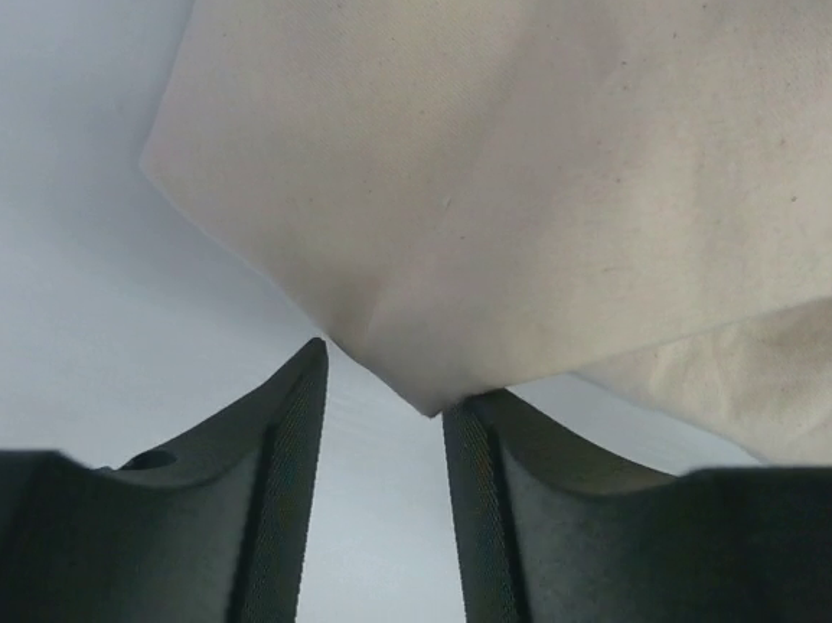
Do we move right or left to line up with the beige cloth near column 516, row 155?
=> Right
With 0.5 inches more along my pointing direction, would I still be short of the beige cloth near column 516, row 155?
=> Yep
